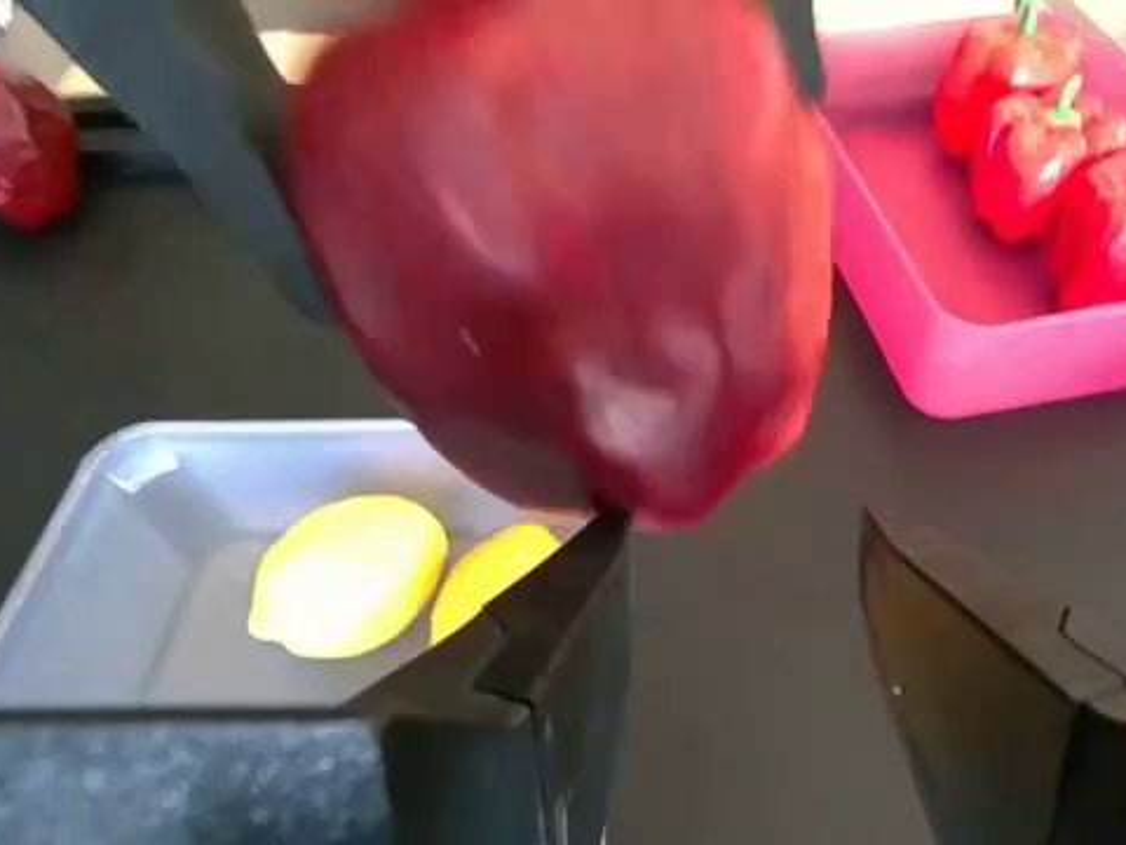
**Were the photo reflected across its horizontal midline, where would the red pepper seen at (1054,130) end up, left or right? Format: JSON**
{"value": "right"}

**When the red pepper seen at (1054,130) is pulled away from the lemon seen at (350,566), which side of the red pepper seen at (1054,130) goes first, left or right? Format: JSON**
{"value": "right"}

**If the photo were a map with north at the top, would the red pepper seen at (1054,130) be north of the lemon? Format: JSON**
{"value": "yes"}

